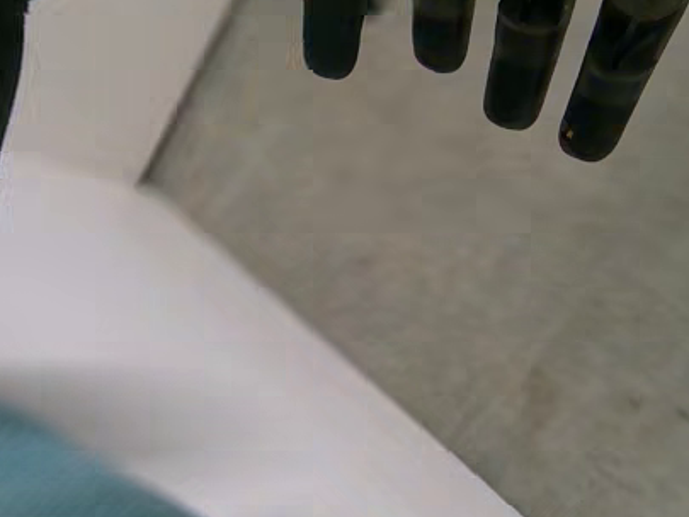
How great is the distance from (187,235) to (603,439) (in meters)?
0.530

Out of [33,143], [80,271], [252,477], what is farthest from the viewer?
[33,143]

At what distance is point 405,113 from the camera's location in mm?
755

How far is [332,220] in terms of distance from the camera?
0.787m

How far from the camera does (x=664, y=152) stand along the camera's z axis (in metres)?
0.620

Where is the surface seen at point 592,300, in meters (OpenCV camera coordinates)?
(0.230, 0.040, 0.635)

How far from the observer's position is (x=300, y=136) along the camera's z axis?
824 millimetres

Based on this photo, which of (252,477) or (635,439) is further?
(635,439)

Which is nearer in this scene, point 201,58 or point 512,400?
point 512,400

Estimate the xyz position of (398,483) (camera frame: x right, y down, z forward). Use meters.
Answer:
(0.045, 0.188, 0.548)

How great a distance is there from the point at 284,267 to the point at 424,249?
182 millimetres

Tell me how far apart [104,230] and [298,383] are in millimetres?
271

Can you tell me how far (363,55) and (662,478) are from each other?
1.762ft

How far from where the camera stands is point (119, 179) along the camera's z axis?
0.900m

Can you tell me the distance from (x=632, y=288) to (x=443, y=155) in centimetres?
23.3

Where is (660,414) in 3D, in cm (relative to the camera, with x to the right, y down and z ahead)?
(27.8, 13.7, 59.4)

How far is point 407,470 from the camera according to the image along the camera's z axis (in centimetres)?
58.3

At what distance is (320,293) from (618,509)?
37.9cm

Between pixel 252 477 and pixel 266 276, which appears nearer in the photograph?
pixel 252 477

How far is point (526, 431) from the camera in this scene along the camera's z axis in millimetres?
650

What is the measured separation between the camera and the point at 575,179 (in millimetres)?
656

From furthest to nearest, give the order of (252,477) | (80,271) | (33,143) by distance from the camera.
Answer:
(33,143) → (80,271) → (252,477)

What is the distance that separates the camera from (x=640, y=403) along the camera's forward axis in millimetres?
604
